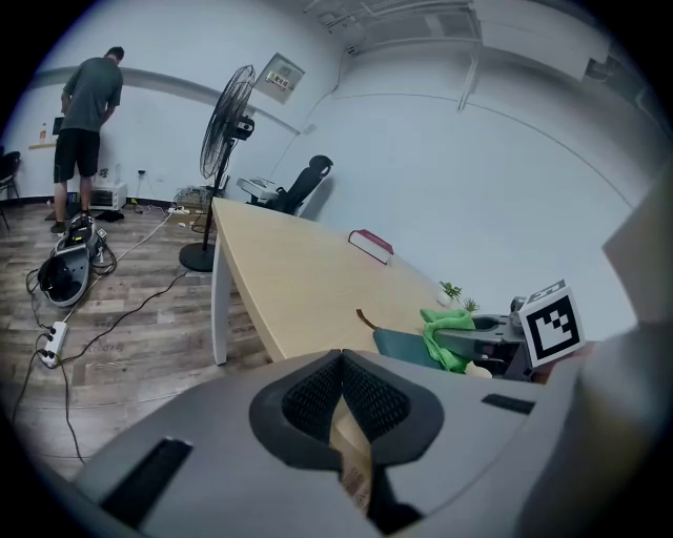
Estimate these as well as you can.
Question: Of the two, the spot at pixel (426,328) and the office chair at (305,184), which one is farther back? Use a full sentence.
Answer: In terms of distance to the camera, between the spot at pixel (426,328) and the office chair at (305,184) the larger belongs to the office chair at (305,184).

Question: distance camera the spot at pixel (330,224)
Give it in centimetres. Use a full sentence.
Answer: From the viewpoint of this photo, the spot at pixel (330,224) is 150.3 centimetres away.

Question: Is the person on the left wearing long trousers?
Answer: No, the person is wearing shorts.

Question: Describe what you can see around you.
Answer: I see a room with white walls and a wood-look floor, with a light wooden table in front of me holding a green cloth, a dark teal item and a red-edged object. Beyond the table there is a black fan on a stand and a black chair. On the left, cables and a power strip lie on the floor, and someone in a dark top and shorts stands near the wall.

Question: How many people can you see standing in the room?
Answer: I can see one person standing in the room.

